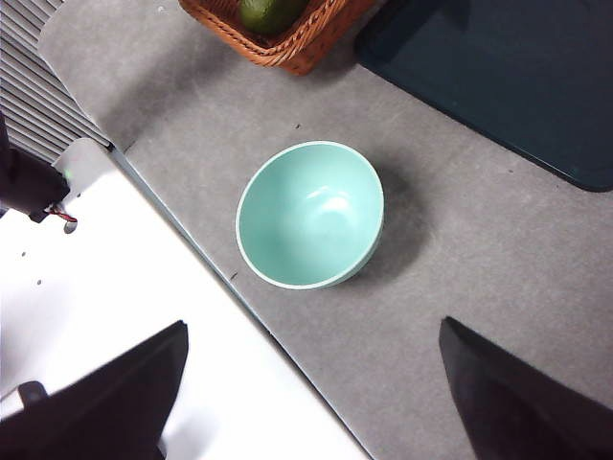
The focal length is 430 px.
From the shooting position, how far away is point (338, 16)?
40.2 centimetres

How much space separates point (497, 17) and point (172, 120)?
34.3 centimetres

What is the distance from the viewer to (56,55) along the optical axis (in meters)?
0.615

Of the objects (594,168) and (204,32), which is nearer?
(594,168)

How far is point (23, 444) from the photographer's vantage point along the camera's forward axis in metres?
0.067

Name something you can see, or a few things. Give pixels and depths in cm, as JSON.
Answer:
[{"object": "tabletop", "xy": [479, 249], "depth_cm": 32.5}, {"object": "flat dark tray", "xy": [517, 78], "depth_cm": 35.7}]

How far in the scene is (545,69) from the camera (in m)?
0.351

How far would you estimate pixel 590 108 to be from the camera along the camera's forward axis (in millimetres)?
328

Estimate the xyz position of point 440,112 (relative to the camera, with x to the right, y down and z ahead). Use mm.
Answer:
(109, -101, 375)

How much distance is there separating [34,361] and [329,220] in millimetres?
335

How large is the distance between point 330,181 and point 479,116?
0.133 meters

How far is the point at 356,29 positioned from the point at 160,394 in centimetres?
41.9

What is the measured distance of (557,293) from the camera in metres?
0.298

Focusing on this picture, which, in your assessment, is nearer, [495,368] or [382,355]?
[495,368]

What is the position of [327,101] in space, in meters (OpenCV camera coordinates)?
(0.013, -0.125, 0.422)

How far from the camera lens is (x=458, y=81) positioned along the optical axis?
37.4 cm

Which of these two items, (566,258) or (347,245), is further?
(347,245)

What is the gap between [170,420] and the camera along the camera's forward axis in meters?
0.366
